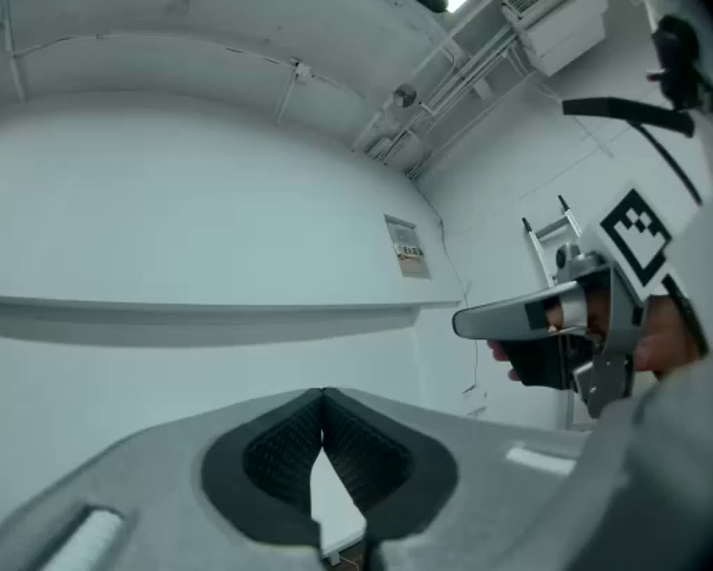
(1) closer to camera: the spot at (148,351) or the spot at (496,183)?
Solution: The spot at (148,351)
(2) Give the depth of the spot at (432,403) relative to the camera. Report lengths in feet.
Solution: 4.6 feet
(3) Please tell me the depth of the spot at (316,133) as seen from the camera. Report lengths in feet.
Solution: 5.0 feet
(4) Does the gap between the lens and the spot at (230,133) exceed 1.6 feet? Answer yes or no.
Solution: Yes
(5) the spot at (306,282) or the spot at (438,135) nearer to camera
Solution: The spot at (306,282)
